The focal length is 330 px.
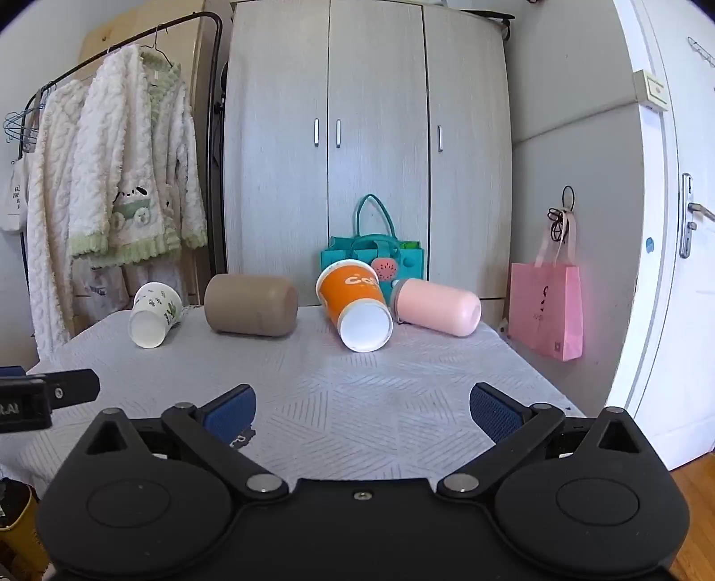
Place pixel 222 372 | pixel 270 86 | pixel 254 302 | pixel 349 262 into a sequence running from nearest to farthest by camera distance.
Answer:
pixel 222 372, pixel 254 302, pixel 349 262, pixel 270 86

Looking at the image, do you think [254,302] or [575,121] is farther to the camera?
[575,121]

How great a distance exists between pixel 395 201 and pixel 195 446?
1.090 meters

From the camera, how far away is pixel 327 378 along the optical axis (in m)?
0.304

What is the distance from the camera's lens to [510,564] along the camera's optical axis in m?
0.036

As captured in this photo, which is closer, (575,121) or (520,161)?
(575,121)

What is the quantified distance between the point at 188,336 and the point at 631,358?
0.922 meters

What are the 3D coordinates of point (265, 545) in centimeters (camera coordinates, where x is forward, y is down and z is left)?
(4.2, 3.7, 1.5)

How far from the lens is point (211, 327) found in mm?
395

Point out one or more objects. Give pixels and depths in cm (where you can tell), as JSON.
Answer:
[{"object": "teal bag", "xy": [373, 259]}, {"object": "white door", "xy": [699, 313]}, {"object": "pink paper bag", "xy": [548, 309], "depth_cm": 84.1}, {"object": "grey wardrobe", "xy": [371, 148], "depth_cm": 100.3}, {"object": "tan cup", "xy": [251, 311], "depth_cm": 37.0}, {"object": "pink cup", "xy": [440, 306], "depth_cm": 40.5}]

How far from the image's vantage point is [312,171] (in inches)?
39.46

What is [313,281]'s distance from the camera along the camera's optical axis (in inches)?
43.57

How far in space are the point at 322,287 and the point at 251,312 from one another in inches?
4.24

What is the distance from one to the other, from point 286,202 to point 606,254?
954 millimetres

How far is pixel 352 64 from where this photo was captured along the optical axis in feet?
2.954

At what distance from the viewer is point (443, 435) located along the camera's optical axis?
22.4 centimetres

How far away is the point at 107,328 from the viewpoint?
39.4 cm

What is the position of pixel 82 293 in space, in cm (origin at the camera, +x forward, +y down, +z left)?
(109.2, -8.1, 122.7)
